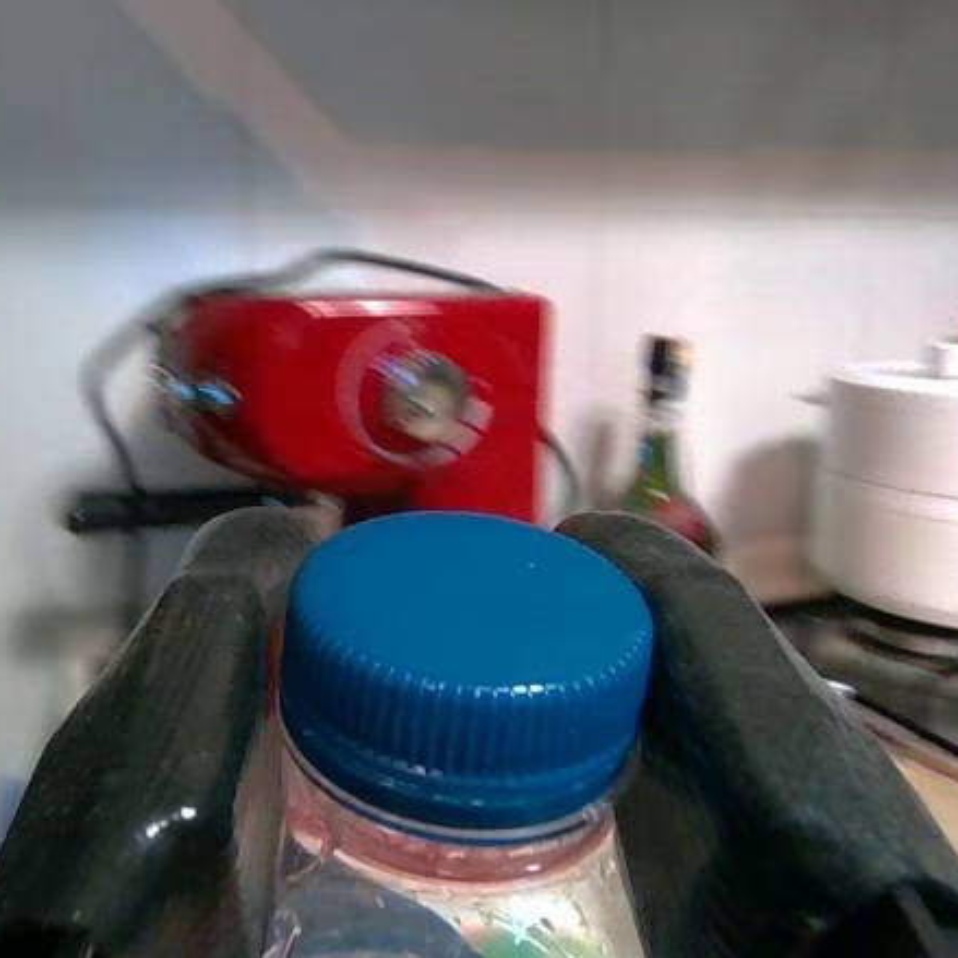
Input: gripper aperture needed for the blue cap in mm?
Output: Maybe 27 mm.
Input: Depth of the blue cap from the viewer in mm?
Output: I'd say 65 mm.
